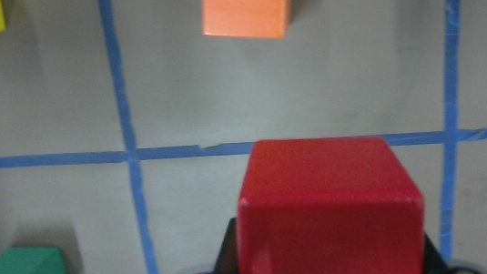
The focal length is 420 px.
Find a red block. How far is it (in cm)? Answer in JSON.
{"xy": [329, 228], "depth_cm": 11.7}
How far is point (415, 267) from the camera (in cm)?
12.1
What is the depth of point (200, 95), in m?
0.317
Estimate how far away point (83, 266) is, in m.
0.366
